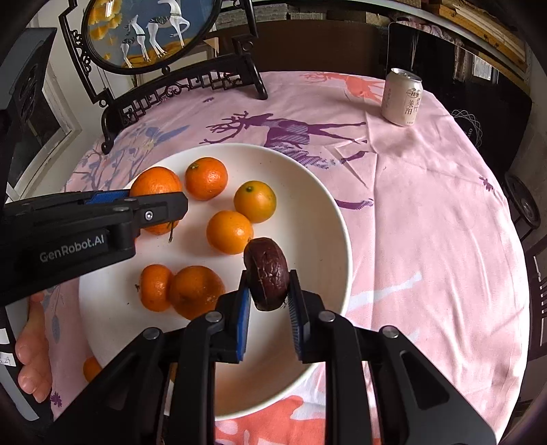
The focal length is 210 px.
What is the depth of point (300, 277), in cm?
15.6
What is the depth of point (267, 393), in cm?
9.5
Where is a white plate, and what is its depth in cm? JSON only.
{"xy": [306, 224], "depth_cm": 17.1}
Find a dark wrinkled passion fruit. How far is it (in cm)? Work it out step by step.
Position in the image: (265, 260)
Opposite edges: (261, 237), (273, 309)
Size in pixels = √((273 − 261)² + (309 − 237)²) = 73 px
Real size ≈ 3.9 cm
Distance = focal length × real size ÷ size in pixels = 210 × 3.9 ÷ 73 = 11.2 cm
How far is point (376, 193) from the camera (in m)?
0.197
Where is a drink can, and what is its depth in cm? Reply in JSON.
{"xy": [403, 88], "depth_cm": 21.9}
